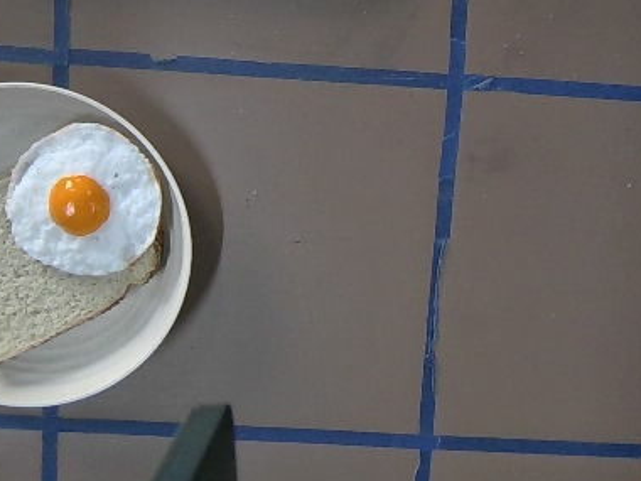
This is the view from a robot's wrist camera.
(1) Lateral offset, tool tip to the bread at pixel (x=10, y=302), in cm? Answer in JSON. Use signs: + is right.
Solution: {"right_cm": -25.2}
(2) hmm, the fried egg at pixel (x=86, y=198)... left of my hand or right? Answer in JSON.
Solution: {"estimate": "left"}
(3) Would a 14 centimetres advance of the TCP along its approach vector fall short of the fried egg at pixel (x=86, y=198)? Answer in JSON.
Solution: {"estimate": true}
